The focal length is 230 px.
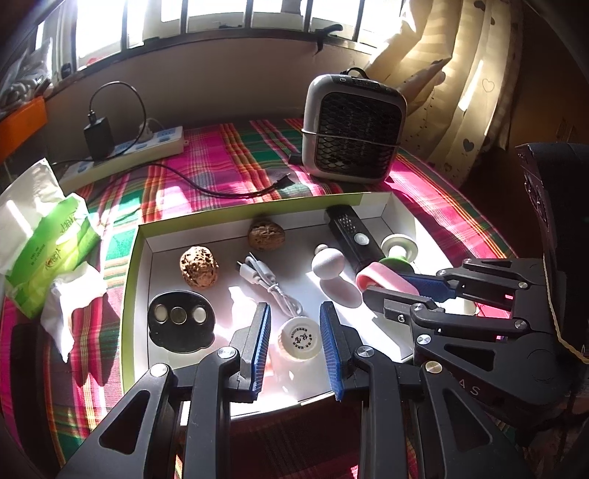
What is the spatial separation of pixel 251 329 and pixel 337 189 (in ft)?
0.684

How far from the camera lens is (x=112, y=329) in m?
0.127

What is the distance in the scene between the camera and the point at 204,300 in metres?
0.134

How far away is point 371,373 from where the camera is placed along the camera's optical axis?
0.066 metres

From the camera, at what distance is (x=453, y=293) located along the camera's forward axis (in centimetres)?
11.9

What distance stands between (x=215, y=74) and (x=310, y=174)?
0.342 m

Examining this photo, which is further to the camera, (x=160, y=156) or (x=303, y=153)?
(x=160, y=156)

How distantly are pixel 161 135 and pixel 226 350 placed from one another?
378mm

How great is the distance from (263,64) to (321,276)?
482 mm

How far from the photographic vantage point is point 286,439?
101mm

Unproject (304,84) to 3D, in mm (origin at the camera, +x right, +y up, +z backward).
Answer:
(26, 397, -436)

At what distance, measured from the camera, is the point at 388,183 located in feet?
0.965

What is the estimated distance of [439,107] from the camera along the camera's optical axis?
0.490 metres

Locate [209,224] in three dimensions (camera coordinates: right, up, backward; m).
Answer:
(-0.069, 0.022, -0.175)

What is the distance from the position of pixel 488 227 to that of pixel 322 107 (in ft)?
1.028

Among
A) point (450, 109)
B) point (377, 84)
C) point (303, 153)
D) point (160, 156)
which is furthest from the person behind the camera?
point (450, 109)

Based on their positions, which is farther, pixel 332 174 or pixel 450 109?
pixel 450 109

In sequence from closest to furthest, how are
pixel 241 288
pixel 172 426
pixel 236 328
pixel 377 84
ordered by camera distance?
pixel 172 426
pixel 236 328
pixel 241 288
pixel 377 84

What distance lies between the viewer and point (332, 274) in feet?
0.557

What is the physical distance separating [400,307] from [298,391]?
0.081m

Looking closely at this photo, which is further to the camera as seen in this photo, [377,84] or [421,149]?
[421,149]

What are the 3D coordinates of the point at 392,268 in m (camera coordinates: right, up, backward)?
(0.074, -0.013, -0.159)

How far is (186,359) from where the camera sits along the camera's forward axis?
0.405 feet
